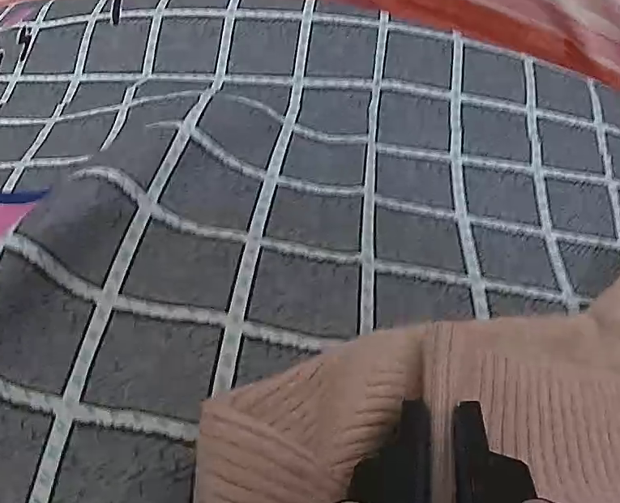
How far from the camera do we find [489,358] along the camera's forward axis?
13.4 cm

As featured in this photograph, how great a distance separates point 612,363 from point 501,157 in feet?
0.404

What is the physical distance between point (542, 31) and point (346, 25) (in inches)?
5.64

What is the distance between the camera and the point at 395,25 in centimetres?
25.3

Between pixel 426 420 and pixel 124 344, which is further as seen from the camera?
pixel 124 344

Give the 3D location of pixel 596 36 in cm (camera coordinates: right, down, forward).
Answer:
(18.6, -15.5, 27.7)

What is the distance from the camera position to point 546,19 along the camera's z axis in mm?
283

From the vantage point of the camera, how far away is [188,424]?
12.2 centimetres

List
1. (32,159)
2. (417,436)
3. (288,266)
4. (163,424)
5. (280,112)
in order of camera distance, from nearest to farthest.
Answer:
(417,436), (163,424), (288,266), (32,159), (280,112)

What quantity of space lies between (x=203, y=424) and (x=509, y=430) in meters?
0.079

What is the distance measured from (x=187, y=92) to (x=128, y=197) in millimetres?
82

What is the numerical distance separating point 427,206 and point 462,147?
0.152ft

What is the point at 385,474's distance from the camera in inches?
3.37

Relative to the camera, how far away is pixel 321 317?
0.512ft

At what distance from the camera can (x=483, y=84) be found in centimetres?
24.6

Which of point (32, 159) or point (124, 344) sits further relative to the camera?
point (32, 159)

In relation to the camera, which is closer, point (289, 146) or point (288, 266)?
point (288, 266)

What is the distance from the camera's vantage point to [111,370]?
0.131 meters

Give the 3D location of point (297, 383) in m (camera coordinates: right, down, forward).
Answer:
(-0.004, 0.035, 0.130)

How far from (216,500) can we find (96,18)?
0.865 ft

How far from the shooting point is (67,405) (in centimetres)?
12.0

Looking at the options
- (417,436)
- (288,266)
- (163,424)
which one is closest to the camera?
(417,436)

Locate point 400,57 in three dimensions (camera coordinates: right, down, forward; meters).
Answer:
(0.044, -0.104, 0.249)
